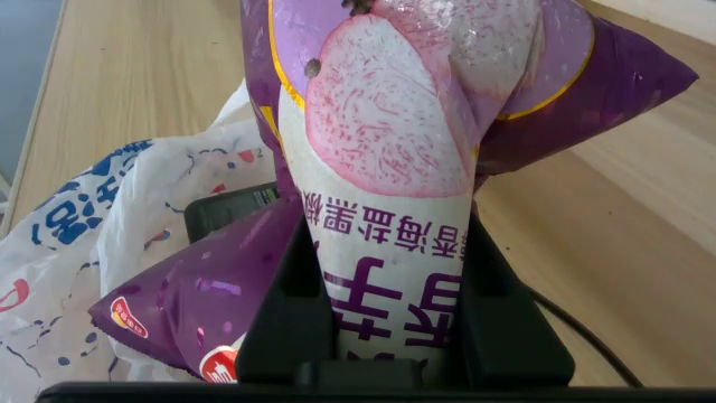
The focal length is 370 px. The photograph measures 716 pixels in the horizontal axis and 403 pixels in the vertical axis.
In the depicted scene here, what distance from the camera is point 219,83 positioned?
0.415 m

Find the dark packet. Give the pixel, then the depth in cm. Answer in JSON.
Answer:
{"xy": [228, 209], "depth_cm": 21.1}

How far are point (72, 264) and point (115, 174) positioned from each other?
0.177ft

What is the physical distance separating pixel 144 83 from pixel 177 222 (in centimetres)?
26.4

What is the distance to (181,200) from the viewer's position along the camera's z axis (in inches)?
8.48

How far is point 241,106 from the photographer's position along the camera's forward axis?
0.771ft

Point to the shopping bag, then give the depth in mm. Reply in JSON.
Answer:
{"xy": [91, 224], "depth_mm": 193}

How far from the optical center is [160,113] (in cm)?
36.0

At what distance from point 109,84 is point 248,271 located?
394 mm

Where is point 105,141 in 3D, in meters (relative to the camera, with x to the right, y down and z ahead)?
(-0.222, -0.053, 0.321)

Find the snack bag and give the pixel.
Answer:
[391, 101]

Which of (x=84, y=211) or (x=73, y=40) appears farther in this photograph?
(x=73, y=40)

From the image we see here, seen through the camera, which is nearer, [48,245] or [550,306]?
[48,245]

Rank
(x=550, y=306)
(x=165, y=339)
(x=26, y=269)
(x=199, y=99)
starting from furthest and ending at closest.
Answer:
(x=199, y=99)
(x=550, y=306)
(x=26, y=269)
(x=165, y=339)

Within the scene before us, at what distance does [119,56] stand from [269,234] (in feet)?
1.471

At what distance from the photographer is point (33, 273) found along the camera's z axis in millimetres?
173

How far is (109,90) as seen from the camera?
37.7 centimetres

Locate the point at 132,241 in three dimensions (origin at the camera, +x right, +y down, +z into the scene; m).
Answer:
(-0.115, 0.020, 0.186)

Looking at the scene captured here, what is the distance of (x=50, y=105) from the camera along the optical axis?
1.141 feet

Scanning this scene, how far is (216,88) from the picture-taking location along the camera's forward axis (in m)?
0.406
